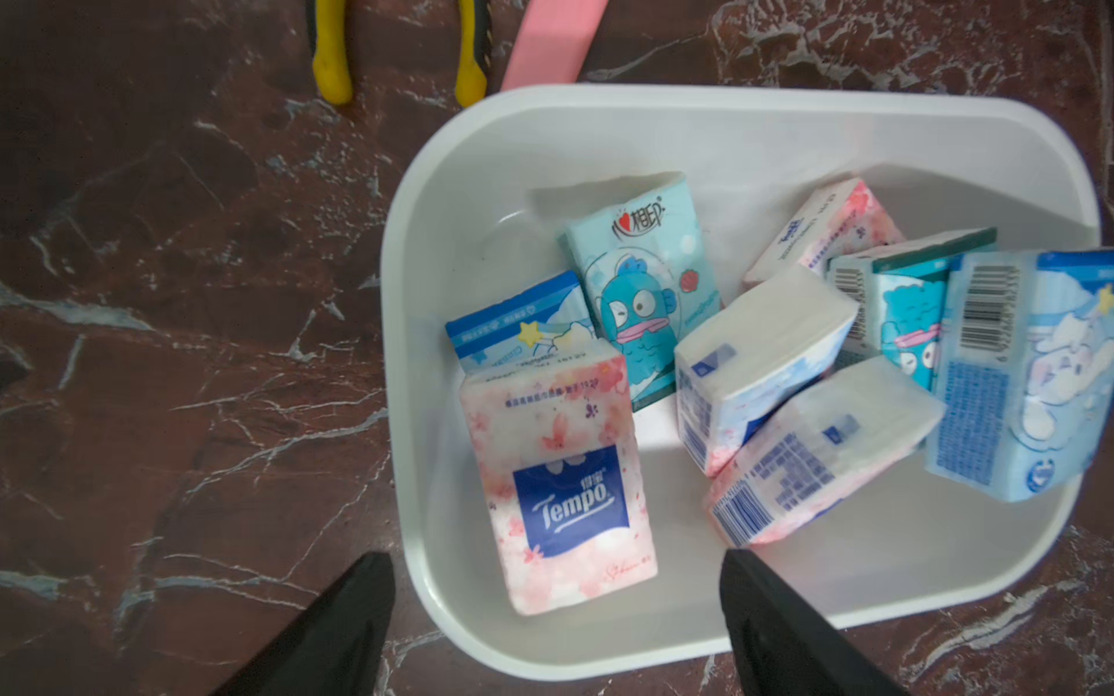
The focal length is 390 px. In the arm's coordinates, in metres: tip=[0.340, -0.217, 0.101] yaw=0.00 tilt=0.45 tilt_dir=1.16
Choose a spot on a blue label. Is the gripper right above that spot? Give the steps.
Blue label: pixel (574, 501)
Where the gripper would land: (539, 510)
Offset right in the picture ≈ 0.011 m
Offset up in the picture ≈ 0.002 m
Picture right, in the arm's axes = (cos(yaw), sin(yaw)) = (cos(0.00), sin(0.00)) = (1.000, 0.000)
Picture up, in the arm's axes = (-sin(yaw), cos(yaw)) = (0.000, 1.000)
Move = offset right × picture right + offset up × picture up = 0.011 × (1.000, 0.000) + 0.002 × (0.000, 1.000) = (0.011, 0.002) m
Target = tip + move = (0.340, -0.217) + (0.011, 0.002) = (0.351, -0.215) m
Length of the move = √(0.011² + 0.002²) = 0.011 m
Lined up (within 0.02 m)? 0.011 < 0.02, so yes
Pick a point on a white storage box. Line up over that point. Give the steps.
White storage box: pixel (957, 160)
Where the gripper would land: (539, 510)
Offset right in the picture ≈ 0.163 m
Offset up in the picture ≈ 0.113 m
Picture right, in the arm's axes = (cos(yaw), sin(yaw)) = (cos(0.00), sin(0.00)) = (1.000, 0.000)
Picture up, in the arm's axes = (-sin(yaw), cos(yaw)) = (0.000, 1.000)
Move = offset right × picture right + offset up × picture up = 0.163 × (1.000, 0.000) + 0.113 × (0.000, 1.000) = (0.163, 0.113) m
Target = tip + move = (0.340, -0.217) + (0.163, 0.113) = (0.503, -0.104) m
Length of the move = √(0.163² + 0.113²) = 0.198 m
Already lined up (within 0.02 m)? 0.198 ≥ 0.02, so no
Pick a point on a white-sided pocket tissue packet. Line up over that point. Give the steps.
White-sided pocket tissue packet: pixel (856, 421)
Where the gripper would land: (539, 510)
Offset right in the picture ≈ 0.097 m
Offset up in the picture ≈ 0.026 m
Picture right, in the arm's axes = (cos(yaw), sin(yaw)) = (cos(0.00), sin(0.00)) = (1.000, 0.000)
Picture up, in the arm's axes = (-sin(yaw), cos(yaw)) = (0.000, 1.000)
Move = offset right × picture right + offset up × picture up = 0.097 × (1.000, 0.000) + 0.026 × (0.000, 1.000) = (0.097, 0.026) m
Target = tip + move = (0.340, -0.217) + (0.097, 0.026) = (0.437, -0.191) m
Length of the move = √(0.097² + 0.026²) = 0.100 m
Already lined up (within 0.02 m)? 0.100 ≥ 0.02, so no
